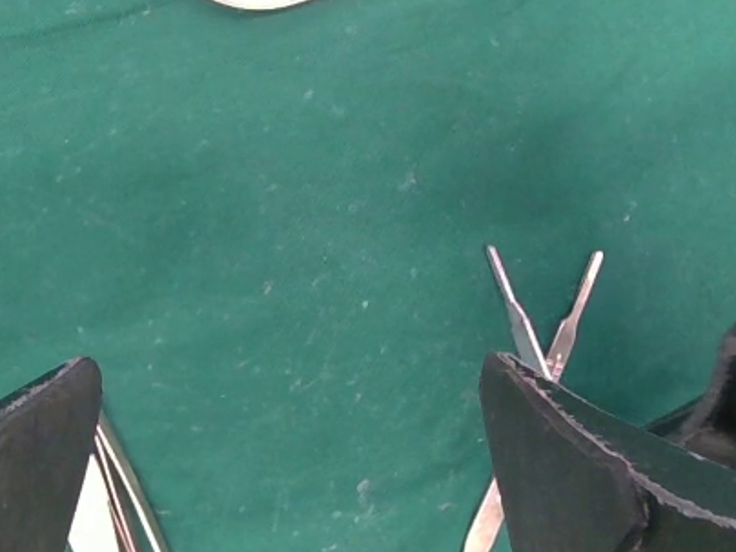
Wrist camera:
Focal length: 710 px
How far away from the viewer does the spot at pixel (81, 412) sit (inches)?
Roughly 5.3 inches from the viewpoint.

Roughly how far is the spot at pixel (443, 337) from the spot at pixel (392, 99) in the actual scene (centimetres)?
The distance is about 8.9 centimetres.

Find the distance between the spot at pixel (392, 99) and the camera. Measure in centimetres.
Roughly 24.4 centimetres from the viewpoint.

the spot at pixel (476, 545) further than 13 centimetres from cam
Yes.

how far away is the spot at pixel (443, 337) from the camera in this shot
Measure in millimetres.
It's roughly 268 millimetres from the lens.

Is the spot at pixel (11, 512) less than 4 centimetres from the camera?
No.

